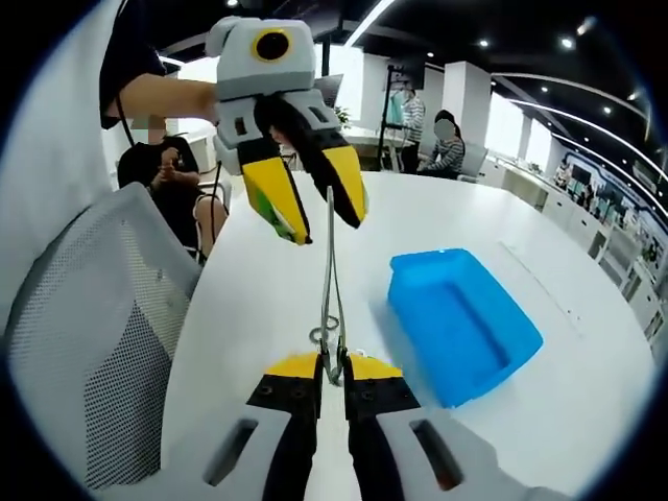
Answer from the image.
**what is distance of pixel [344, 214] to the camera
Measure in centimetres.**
11.7

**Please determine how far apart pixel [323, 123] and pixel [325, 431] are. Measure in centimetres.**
22.6

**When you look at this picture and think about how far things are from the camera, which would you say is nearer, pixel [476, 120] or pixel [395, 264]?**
pixel [395, 264]

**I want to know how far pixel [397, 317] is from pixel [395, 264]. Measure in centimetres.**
6.1

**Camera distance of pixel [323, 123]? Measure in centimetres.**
12.8

